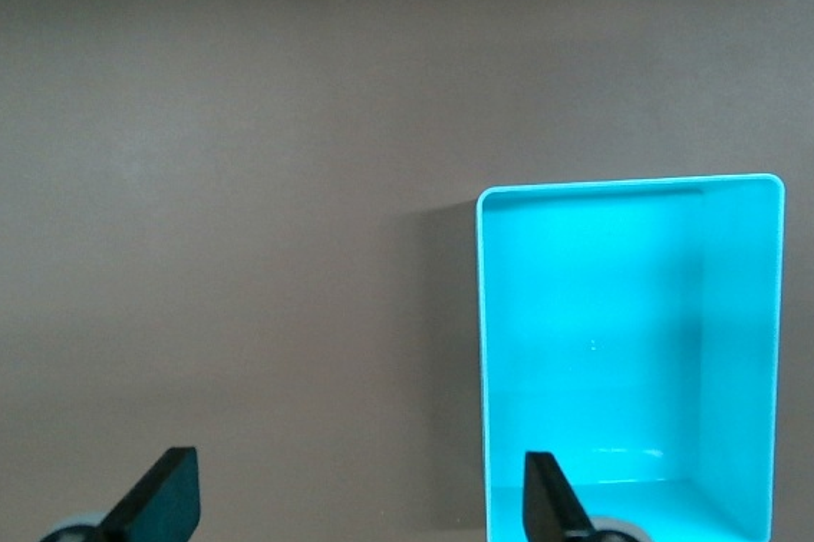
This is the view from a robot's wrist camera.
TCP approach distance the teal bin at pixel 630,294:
376 millimeters
